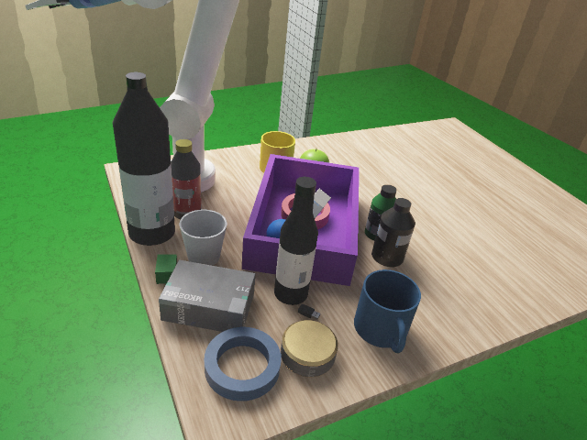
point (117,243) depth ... 2.282m
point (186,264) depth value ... 0.794m
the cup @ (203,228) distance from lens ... 0.885m
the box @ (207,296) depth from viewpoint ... 0.742m
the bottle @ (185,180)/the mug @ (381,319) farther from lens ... The bottle
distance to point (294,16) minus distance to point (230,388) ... 1.376m
